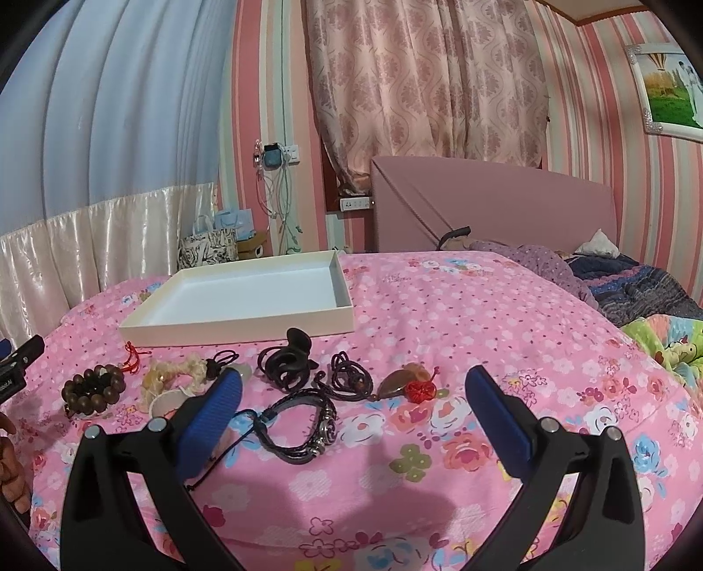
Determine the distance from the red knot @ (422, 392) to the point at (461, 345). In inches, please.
About 3.5 in apart.
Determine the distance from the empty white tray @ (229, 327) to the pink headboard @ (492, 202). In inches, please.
About 54.4 in apart.
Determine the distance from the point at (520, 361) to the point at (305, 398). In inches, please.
About 8.3 in apart.
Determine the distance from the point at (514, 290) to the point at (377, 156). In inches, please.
About 39.8 in apart.
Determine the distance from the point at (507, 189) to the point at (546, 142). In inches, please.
About 22.4 in apart.
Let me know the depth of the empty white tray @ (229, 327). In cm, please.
Somewhere near 27.7 cm.
